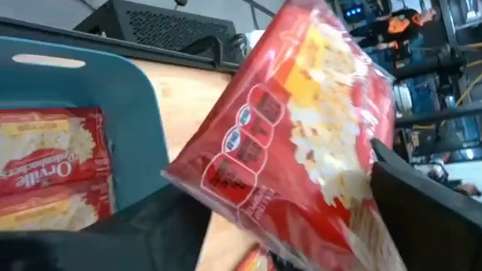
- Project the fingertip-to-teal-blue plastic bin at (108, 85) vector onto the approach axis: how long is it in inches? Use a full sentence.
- The forward distance from the fingertips along the gripper's axis to the teal-blue plastic bin is 9.5 inches.
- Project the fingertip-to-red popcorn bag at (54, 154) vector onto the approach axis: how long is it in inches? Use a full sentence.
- The forward distance from the fingertips along the gripper's axis to the red popcorn bag at (54, 154) is 7.4 inches.
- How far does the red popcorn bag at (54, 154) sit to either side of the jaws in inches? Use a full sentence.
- Taken left-right from the claw, the red popcorn bag at (54, 154) is located 10.3 inches to the left.
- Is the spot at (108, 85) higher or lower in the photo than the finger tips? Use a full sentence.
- The spot at (108, 85) is higher in the photo.
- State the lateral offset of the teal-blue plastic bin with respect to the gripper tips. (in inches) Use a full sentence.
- The lateral move that lines the hand up with the teal-blue plastic bin is 8.5 inches to the left.
